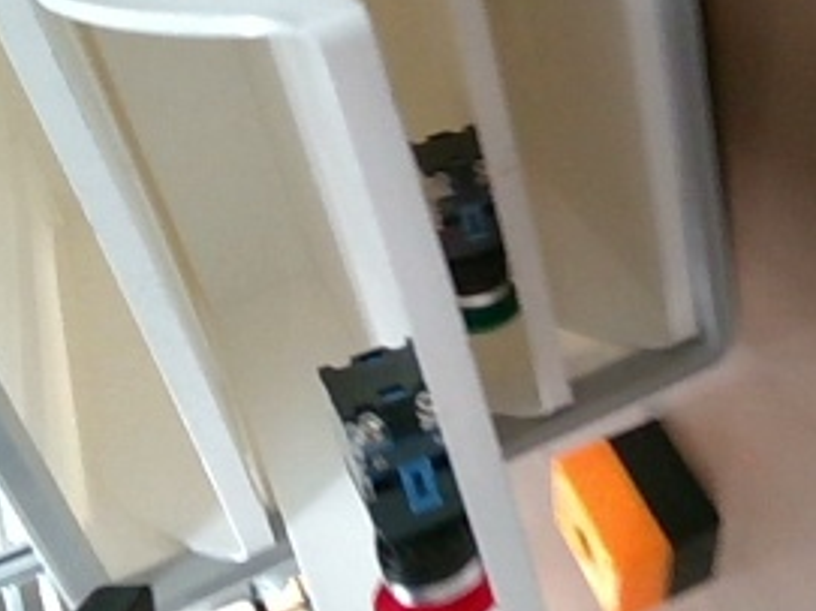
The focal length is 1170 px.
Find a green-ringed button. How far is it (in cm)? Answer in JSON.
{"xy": [471, 248], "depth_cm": 44.8}
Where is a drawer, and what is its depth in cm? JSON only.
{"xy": [356, 142], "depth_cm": 23.3}
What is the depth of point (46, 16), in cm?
34.1
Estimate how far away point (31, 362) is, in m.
0.46
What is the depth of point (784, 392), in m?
0.49
